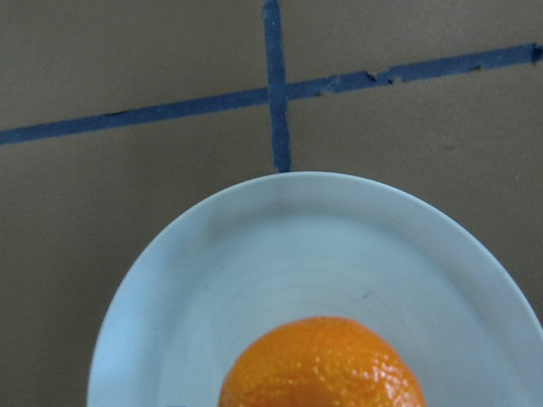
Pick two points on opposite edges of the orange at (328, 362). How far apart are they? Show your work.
Actual size ≈ 6.0 cm
Opposite edges: (236, 362), (402, 362)
Apparent size = 402 - 236 = 166 px
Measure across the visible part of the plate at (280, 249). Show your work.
Actual size ≈ 17.0 cm
Opposite edges: (118, 289), (518, 289)
Apparent size = 518 - 118 = 400 px
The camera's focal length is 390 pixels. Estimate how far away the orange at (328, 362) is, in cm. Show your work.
Distance = focal length · actual size / apparent size = 390 · 6.0 / 166 = 14.1 cm
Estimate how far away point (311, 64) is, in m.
0.213
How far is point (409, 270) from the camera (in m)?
0.173
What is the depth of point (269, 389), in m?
0.130
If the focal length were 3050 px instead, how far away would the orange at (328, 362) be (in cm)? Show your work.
Distance = focal length · actual size / apparent size = 3050 · 6.0 / 166 = 110.2 cm
